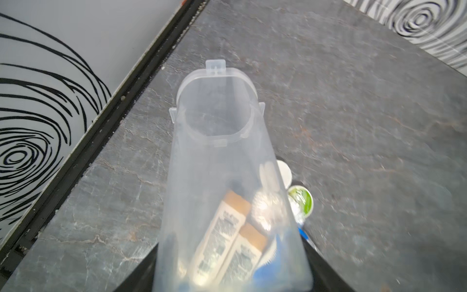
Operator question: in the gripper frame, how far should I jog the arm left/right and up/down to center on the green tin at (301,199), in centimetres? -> Right by 10.7 cm and down by 9.1 cm.
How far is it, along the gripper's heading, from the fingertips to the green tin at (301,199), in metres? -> 0.127 m.
